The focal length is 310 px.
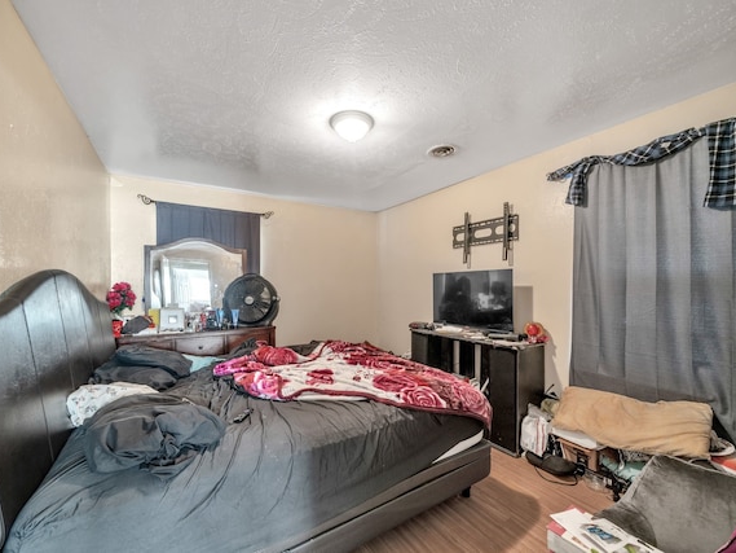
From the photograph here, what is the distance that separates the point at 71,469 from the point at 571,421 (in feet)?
8.78

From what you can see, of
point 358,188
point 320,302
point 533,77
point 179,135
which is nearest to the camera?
point 533,77

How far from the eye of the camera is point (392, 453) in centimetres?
154

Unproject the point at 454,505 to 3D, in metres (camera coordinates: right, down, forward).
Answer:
(0.52, 1.38, 1.90)

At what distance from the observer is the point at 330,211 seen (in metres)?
4.42

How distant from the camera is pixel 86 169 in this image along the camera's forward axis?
2327 millimetres

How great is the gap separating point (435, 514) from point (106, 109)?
127 inches

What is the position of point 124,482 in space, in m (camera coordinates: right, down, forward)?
(-0.83, 0.70, 1.07)

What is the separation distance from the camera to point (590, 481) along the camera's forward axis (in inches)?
82.3

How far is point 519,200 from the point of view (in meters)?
2.89

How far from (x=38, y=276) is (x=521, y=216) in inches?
130

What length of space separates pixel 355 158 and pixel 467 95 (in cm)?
116

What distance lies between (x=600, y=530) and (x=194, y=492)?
1472mm

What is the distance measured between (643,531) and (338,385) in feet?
4.78

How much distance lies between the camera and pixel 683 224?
76.4 inches

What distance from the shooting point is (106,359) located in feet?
7.46

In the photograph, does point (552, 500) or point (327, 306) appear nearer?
point (552, 500)

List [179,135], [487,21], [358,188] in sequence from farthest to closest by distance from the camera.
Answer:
[358,188] → [179,135] → [487,21]

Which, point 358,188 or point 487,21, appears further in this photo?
point 358,188

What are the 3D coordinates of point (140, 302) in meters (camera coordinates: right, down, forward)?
(-2.37, 0.27, 3.25)

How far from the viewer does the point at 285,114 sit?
2086mm

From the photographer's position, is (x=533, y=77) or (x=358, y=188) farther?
(x=358, y=188)

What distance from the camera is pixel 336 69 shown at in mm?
1658
